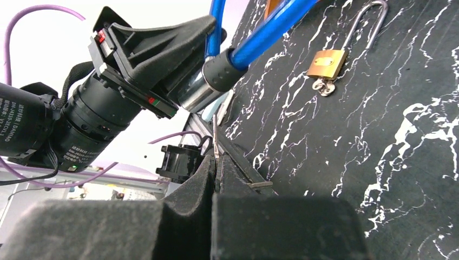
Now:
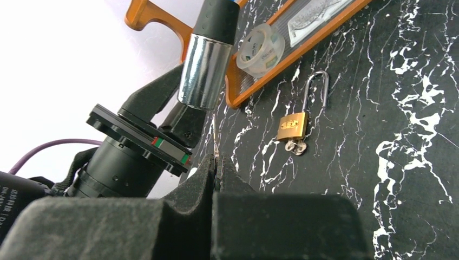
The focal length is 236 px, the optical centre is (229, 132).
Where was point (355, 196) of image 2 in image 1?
[365, 150]
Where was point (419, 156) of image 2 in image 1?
[447, 128]
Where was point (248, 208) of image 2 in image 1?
on the gripper
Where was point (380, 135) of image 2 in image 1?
[415, 96]
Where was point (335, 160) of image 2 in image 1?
[358, 110]
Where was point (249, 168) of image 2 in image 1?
[273, 97]
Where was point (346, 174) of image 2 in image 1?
[364, 127]
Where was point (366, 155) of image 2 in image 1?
[392, 113]
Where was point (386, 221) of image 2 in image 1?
[384, 179]
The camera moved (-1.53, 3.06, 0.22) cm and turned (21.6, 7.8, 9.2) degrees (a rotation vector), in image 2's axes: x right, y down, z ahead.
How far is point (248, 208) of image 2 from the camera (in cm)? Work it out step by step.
In image 1: it moves with the camera, so can't triangulate
Depth ≈ 3.3 cm
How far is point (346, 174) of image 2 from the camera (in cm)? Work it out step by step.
In image 1: (364, 127)
Lens distortion: small
With the camera's turn undone = (364, 127) rotated by (-21.6, -7.8, -9.2) degrees = (334, 197)
Parallax in y = 197 - 174 = 23 px
Pixels from centre = 197 - 132 = 65 px
Depth = (focal length × move down - pixels from centre × move ahead) / parallax = (236 × 3.06 - 65 × 0.22) / 23 = (722.16 - 14.3) / 23 = 707.86 / 23 = 30.8 cm
